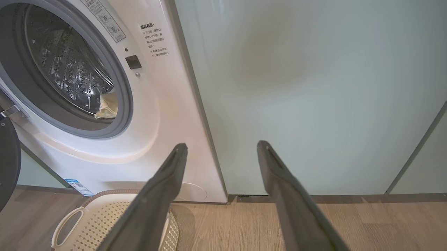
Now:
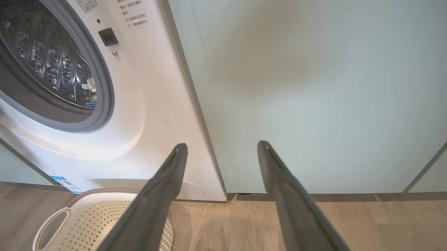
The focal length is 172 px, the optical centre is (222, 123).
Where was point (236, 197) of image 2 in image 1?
[236, 199]
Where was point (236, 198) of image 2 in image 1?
[236, 200]
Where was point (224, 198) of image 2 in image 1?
[225, 200]
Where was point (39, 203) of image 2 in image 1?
[50, 205]
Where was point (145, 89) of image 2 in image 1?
[161, 103]
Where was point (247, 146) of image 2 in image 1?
[245, 152]
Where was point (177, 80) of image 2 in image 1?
[188, 96]
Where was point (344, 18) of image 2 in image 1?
[319, 53]
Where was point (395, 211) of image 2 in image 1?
[380, 212]
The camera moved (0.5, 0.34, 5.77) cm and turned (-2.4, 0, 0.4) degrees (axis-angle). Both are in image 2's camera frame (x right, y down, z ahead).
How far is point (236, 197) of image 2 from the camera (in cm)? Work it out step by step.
In image 1: (236, 199)
Lens distortion: small
Corrected for the turn = (236, 199) rotated by (2.4, 0, -0.4) degrees = (236, 190)
Parallax in y = 190 − 197 = -7 px, too small to triangulate
Depth ≈ 53.1 cm
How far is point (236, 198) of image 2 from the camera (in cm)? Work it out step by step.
In image 1: (236, 200)
Lens distortion: small
Corrected for the turn = (236, 200) rotated by (2.4, 0, -0.4) degrees = (236, 191)
Parallax in y = 191 − 198 = -7 px, too small to triangulate
Depth ≈ 52.8 cm
